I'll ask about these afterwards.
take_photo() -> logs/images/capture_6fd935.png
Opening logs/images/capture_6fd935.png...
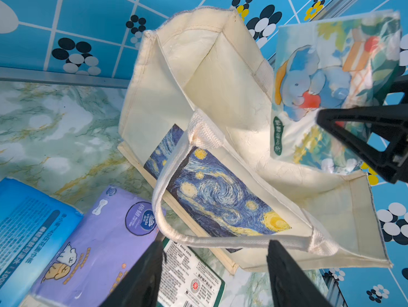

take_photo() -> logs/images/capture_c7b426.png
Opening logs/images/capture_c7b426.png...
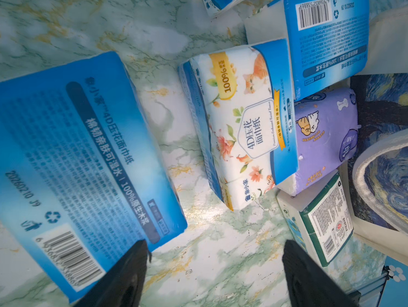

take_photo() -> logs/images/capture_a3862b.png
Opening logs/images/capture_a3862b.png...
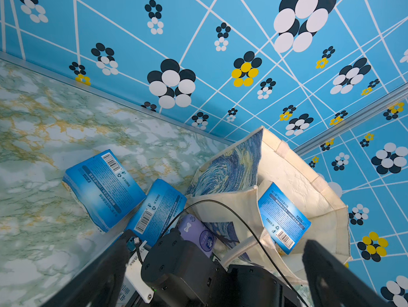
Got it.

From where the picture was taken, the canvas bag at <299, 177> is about 50.0cm away.
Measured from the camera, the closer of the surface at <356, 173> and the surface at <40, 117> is the surface at <40, 117>.
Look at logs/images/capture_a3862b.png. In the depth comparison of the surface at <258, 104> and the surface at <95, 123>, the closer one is the surface at <95, 123>.
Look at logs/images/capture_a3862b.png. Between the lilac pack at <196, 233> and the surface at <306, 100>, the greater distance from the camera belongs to the surface at <306, 100>.
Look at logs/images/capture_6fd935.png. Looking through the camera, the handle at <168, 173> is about 19.3cm away.
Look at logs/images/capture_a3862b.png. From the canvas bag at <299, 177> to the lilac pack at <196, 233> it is 30.9cm.
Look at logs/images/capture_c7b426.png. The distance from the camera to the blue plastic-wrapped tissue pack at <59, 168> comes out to 11.6cm.
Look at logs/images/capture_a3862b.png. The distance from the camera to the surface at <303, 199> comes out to 51.5cm.
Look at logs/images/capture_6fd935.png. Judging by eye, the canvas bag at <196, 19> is 21.1cm from the camera.
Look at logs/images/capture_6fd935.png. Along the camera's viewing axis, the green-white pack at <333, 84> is 15.9cm out.
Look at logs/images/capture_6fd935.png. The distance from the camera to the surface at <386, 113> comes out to 13.6cm.
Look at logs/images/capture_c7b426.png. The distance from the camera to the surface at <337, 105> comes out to 22.3cm.
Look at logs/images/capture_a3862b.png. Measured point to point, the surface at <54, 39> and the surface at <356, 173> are 110.1cm apart.
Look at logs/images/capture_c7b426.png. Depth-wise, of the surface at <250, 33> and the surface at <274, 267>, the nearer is the surface at <250, 33>.
